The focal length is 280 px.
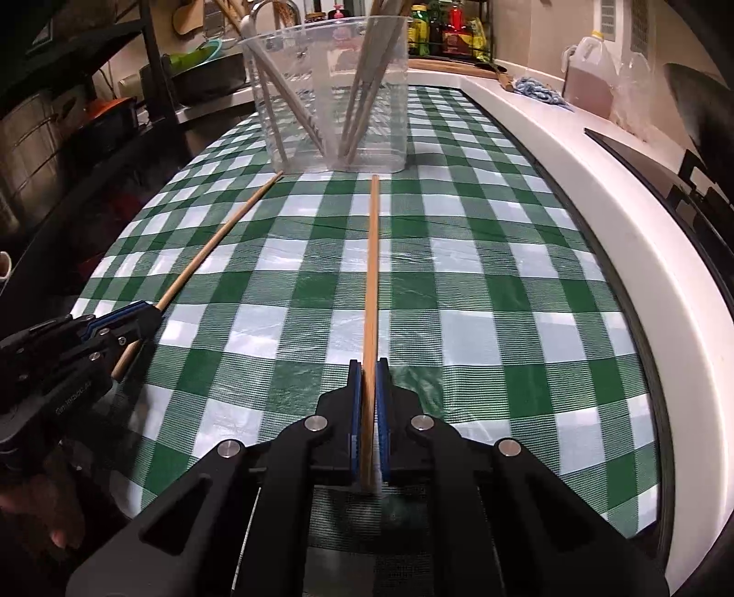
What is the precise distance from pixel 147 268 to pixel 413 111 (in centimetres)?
44.9

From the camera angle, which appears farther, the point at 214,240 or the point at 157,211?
the point at 157,211

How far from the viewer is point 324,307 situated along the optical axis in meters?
0.157

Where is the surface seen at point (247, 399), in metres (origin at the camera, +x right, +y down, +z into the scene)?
(-0.058, 0.049, 0.124)

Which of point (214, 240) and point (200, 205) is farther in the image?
point (200, 205)

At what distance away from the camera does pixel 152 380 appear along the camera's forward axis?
129mm

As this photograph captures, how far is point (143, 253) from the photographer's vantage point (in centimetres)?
20.8

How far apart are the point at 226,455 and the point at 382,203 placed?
20.3cm

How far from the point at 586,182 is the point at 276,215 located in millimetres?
259

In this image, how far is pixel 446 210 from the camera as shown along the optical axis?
0.207m

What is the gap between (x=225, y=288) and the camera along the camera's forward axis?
6.68 inches

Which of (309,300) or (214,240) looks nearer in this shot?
(309,300)

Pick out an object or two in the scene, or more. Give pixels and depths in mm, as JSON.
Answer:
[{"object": "blue cloth", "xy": [542, 92], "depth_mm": 350}, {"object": "container", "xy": [330, 92], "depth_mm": 198}]

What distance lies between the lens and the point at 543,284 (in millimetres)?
157

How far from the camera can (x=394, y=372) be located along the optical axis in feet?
0.429

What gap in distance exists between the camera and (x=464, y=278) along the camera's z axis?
0.163m

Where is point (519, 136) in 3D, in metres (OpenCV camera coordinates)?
(0.193, -0.208, 0.273)

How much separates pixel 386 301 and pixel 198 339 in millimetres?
114
